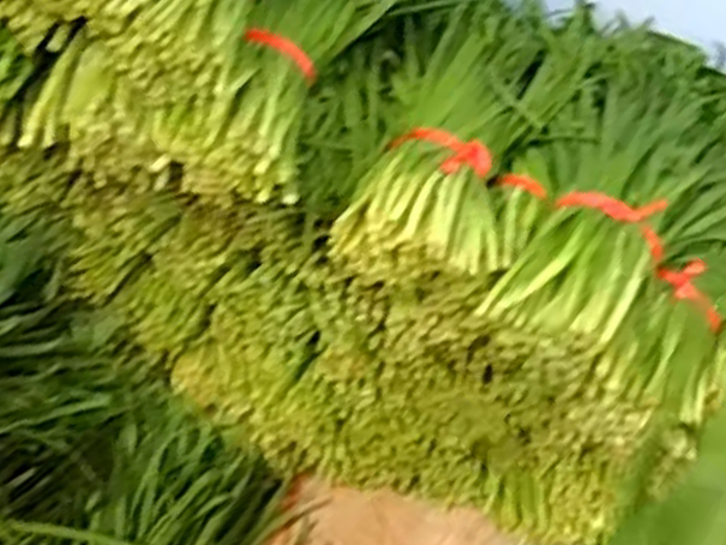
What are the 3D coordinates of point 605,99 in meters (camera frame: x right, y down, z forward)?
(0.215, -0.153, 0.772)

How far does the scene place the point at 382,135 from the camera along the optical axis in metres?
0.744

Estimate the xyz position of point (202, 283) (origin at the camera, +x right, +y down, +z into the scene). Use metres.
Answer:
(-0.154, 0.011, 0.841)

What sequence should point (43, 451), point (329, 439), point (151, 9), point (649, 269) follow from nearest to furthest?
1. point (151, 9)
2. point (649, 269)
3. point (43, 451)
4. point (329, 439)

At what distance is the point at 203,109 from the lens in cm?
63.3

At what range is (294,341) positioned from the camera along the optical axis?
0.827m

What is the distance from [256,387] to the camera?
0.849 m

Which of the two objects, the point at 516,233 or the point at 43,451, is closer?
the point at 516,233

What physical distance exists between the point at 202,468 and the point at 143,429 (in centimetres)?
6.9

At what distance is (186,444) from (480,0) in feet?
1.734

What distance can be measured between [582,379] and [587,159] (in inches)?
7.31

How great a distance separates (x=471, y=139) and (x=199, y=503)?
1.373ft

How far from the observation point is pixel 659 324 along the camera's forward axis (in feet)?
2.229

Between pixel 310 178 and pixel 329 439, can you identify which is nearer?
pixel 310 178

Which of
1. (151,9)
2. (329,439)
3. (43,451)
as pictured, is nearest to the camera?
(151,9)

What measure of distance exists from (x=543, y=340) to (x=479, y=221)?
0.108 metres

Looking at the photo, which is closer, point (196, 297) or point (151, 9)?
point (151, 9)

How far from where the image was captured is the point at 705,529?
0.324 m

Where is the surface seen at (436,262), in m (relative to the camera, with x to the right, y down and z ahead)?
(0.055, -0.008, 0.654)

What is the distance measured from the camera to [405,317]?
29.36 inches

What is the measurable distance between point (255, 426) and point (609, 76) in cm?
47.6

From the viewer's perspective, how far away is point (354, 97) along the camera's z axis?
74.2 cm

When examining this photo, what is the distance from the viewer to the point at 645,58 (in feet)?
2.802
